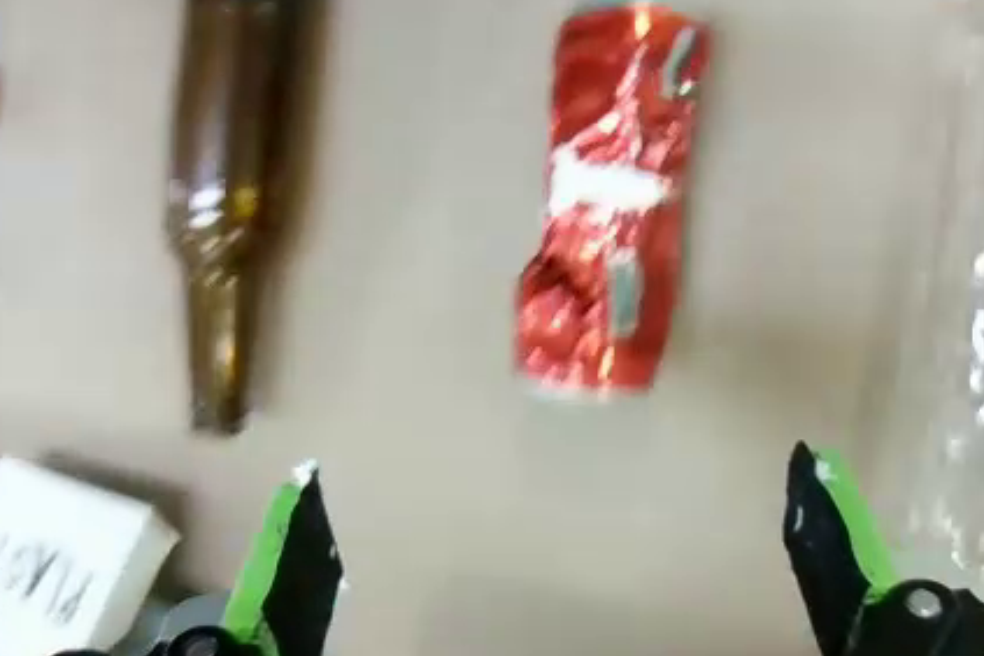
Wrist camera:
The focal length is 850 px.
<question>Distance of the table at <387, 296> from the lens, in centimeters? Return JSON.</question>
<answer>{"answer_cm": 35.2}</answer>
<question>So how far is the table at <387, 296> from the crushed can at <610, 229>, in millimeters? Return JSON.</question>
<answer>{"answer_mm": 116}</answer>
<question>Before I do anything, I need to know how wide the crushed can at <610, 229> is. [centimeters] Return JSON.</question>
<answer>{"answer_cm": 4.6}</answer>
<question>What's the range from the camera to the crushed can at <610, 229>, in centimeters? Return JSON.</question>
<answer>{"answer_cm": 27.6}</answer>
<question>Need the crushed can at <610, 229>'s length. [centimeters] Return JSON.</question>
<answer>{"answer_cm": 12.8}</answer>
